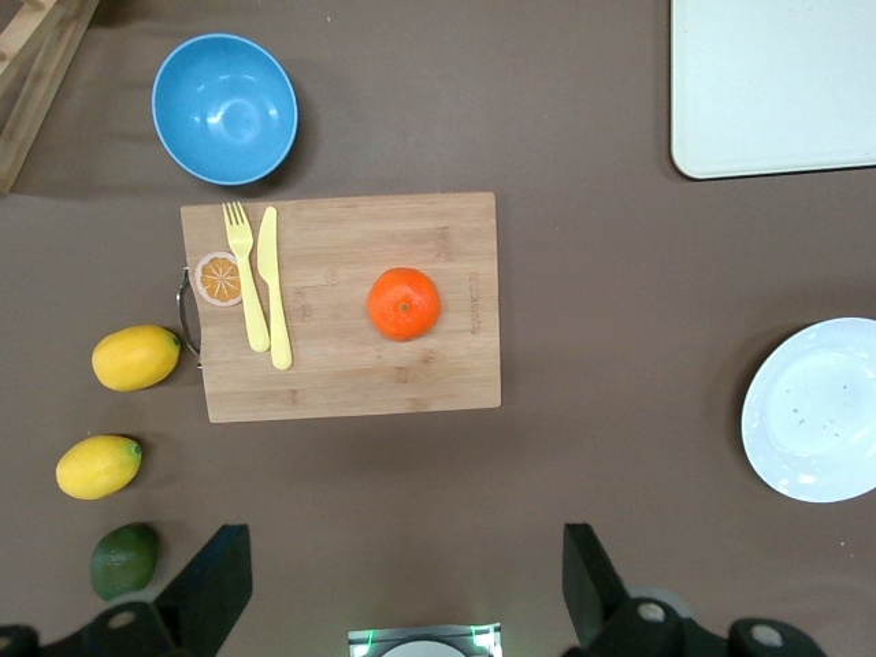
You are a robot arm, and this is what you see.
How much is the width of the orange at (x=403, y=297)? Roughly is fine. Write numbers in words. three inches
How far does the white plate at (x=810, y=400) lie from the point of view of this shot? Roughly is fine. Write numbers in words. twenty-five inches
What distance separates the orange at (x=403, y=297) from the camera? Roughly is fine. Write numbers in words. twenty inches
